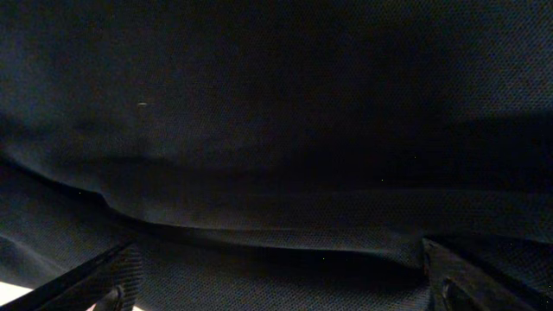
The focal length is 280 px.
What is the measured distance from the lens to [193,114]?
115 mm

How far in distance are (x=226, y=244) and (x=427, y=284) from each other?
0.078m

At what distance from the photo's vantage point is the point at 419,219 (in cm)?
9.3

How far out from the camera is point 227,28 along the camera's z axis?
4.05 inches

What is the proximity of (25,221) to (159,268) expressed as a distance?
0.086 m

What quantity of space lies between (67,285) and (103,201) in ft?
0.283

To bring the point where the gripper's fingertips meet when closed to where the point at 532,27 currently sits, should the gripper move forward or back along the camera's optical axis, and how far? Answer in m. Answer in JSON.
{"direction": "back", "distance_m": 0.019}

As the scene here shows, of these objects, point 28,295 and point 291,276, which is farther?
point 291,276

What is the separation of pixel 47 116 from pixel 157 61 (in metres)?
0.076

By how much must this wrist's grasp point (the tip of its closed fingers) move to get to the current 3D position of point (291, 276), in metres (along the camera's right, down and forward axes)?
(0.007, 0.013, 0.015)

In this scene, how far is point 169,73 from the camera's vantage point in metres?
0.115

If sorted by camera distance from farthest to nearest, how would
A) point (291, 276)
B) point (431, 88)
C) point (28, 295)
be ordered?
1. point (291, 276)
2. point (431, 88)
3. point (28, 295)

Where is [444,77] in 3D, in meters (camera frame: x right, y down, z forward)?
(0.052, -0.024, 0.085)

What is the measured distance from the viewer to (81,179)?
0.469ft

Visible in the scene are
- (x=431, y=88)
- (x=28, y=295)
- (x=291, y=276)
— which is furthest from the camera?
(x=291, y=276)

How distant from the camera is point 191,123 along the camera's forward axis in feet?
0.379

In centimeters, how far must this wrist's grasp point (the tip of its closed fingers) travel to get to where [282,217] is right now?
1.8

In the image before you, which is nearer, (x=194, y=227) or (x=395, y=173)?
(x=395, y=173)

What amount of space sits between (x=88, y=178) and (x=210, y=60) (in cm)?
9.1

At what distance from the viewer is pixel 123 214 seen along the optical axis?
0.136m

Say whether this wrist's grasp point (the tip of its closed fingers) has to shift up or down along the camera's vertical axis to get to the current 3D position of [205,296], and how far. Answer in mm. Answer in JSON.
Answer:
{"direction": "down", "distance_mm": 24}

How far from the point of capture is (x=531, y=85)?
0.079 meters

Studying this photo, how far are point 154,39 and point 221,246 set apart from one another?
91mm

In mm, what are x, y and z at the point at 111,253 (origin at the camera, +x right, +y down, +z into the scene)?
(-47, 29, 81)

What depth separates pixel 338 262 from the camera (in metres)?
0.109

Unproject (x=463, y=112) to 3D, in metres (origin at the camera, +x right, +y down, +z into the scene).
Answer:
(0.059, -0.013, 0.087)
